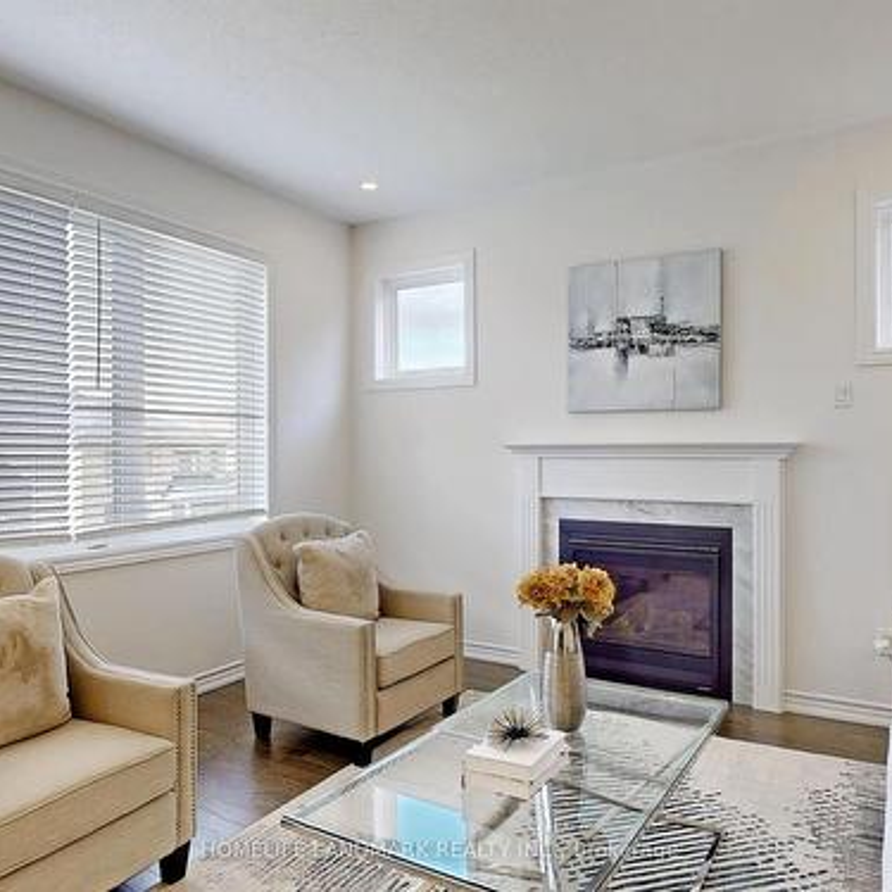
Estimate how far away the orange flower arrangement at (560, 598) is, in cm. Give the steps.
Endpoints: (515, 598), (615, 598)
Real span ≈ 30.5 cm
Span in the image = 615 − 515 = 100 px
Focal length ≈ 730 px
Distance from the camera = focal length × real span / span in the image = 730 × 30.5 / 100 = 222.7 cm
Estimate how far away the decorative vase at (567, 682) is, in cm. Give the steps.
Endpoints: (560, 620), (566, 733)
Real span ≈ 34.7 cm
Span in the image = √((566 − 560)² + (733 − 620)²) = 113 px
Distance from the camera = focal length × real span / span in the image = 730 × 34.7 / 113 = 224.2 cm
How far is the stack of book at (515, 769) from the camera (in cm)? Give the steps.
Endpoints: (462, 774), (567, 759)
Real span ≈ 27.5 cm
Span in the image = √((567 − 462)² + (774 − 759)²) = 106 px
Distance from the camera = focal length × real span / span in the image = 730 × 27.5 / 106 = 189.4 cm
